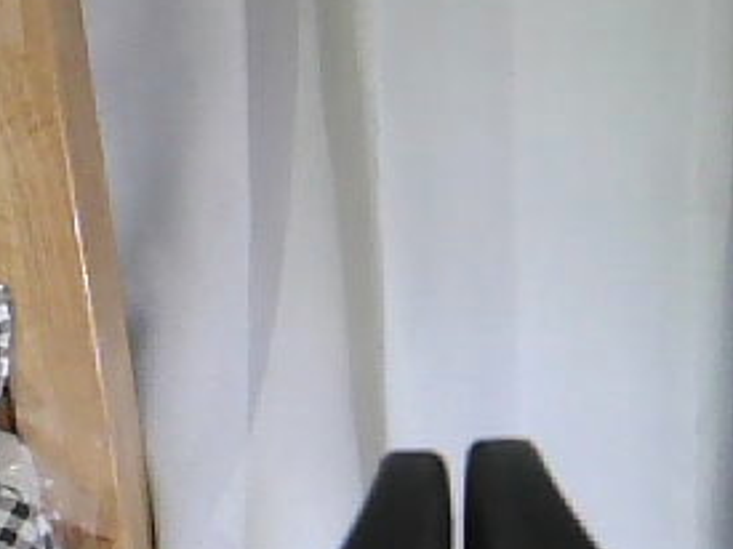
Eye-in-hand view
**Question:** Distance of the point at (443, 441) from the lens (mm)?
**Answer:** 897 mm.

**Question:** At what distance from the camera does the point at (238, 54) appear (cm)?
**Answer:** 85.0 cm.

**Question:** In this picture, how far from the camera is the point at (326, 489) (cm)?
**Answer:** 93.1 cm.

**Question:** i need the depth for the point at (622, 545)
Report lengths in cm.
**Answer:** 94.9 cm.

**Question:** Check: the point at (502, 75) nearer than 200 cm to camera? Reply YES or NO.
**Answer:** YES.

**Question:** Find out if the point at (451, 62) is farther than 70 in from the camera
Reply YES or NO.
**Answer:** NO.

